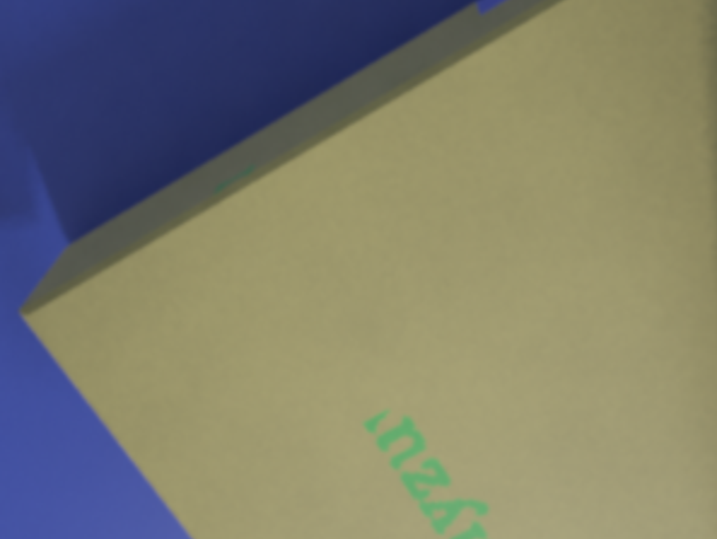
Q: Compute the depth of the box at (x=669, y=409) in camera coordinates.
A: Around 13.2 centimeters.
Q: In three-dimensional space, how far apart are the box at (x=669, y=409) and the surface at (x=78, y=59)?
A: Around 7.7 centimeters.
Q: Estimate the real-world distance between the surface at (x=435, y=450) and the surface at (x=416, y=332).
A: Around 1.4 centimeters.
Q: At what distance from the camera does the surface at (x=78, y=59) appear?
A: Around 14.3 centimeters.
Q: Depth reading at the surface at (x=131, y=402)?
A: Around 13.4 centimeters.
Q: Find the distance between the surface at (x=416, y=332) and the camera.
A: Around 13.0 centimeters.
